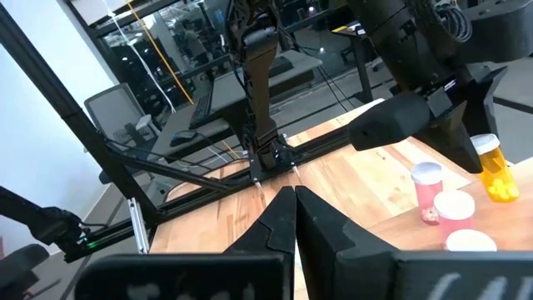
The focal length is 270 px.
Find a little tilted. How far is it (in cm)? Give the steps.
Location: (493, 170)
Endpoints: (479, 135), (506, 201)
Size in the image = √((506 − 479)² + (201 − 135)²) = 71 px
True size ≈ 6.8 cm
Distance = focal length × true size / size in the image = 270 × 6.8 / 71 = 25.9 cm
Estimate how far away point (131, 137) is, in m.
2.618
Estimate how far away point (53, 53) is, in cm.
277.6
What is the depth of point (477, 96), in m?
0.249
